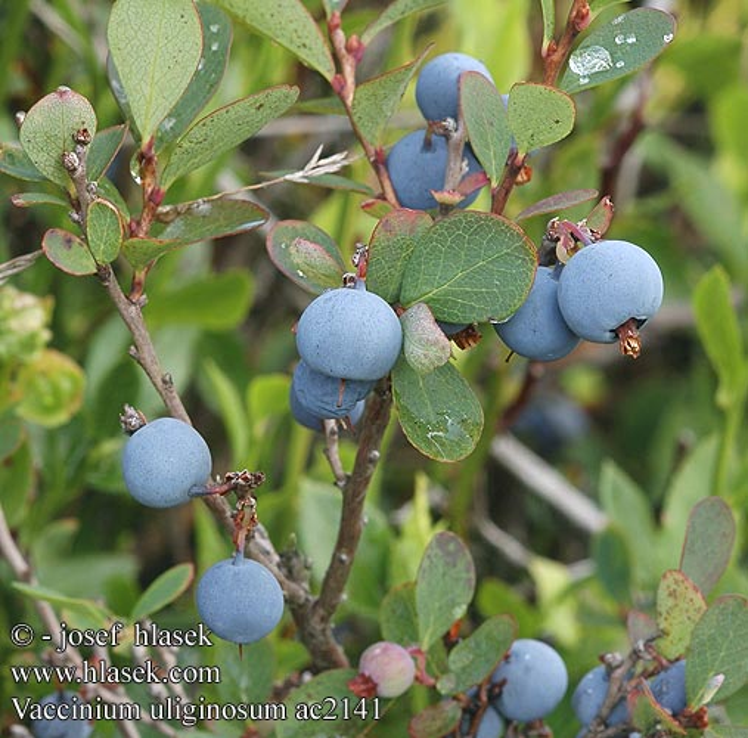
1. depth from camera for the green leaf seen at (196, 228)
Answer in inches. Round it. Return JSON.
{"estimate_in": 6}
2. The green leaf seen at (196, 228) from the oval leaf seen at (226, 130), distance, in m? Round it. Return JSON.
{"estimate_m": 0.01}
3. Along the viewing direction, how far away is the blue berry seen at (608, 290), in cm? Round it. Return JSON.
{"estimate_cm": 13}
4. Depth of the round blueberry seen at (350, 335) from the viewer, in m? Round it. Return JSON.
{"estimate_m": 0.13}
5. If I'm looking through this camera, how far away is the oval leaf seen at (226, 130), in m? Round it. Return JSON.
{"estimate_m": 0.14}
